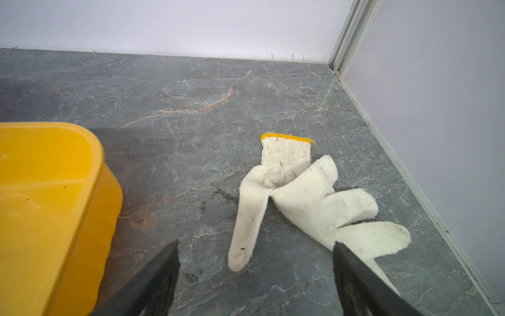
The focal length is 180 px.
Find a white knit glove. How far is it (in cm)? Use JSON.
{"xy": [286, 149], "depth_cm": 22.7}
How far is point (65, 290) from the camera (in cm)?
9.7
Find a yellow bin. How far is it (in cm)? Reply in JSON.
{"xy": [62, 195], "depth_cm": 16.9}
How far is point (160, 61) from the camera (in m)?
0.33
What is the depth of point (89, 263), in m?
0.12
